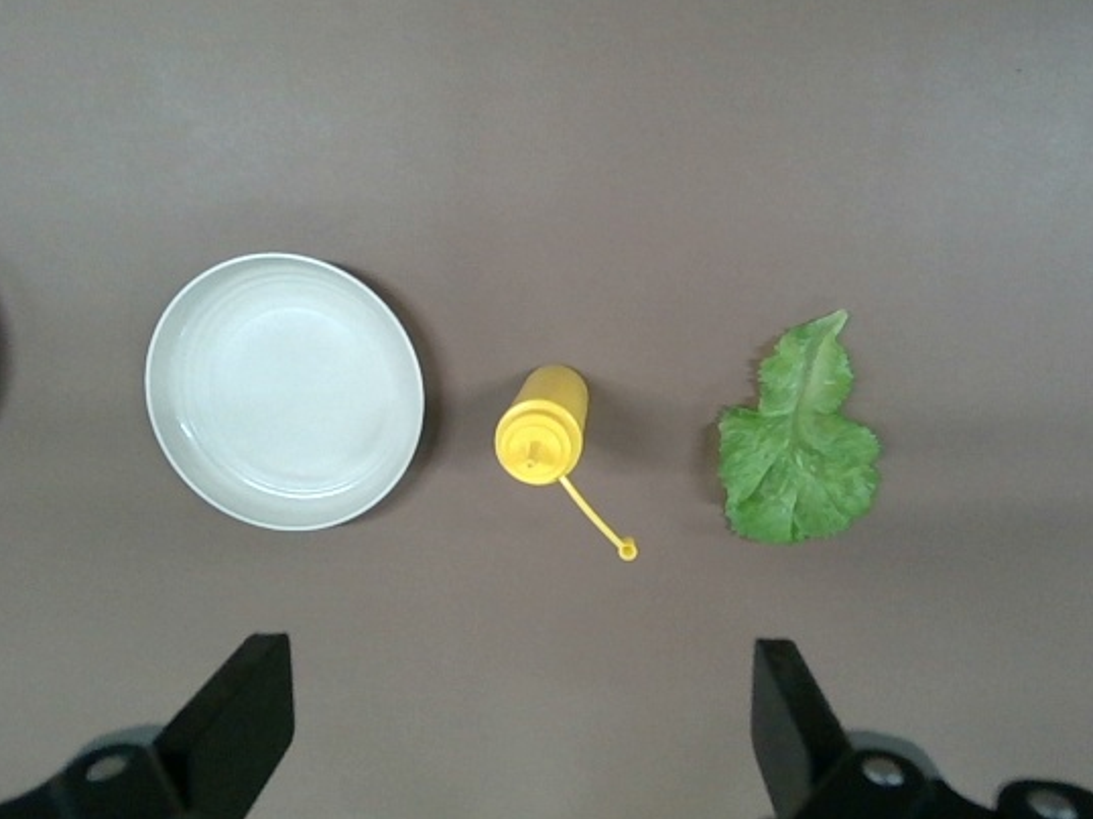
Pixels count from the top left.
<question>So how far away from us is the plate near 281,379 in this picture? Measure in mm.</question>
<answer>About 566 mm.</answer>
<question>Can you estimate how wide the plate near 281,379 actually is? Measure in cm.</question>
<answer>About 19.5 cm.</answer>
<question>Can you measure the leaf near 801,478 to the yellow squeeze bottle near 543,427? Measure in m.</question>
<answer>About 0.224 m.</answer>
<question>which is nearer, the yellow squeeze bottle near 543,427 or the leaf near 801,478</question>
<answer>The yellow squeeze bottle.</answer>
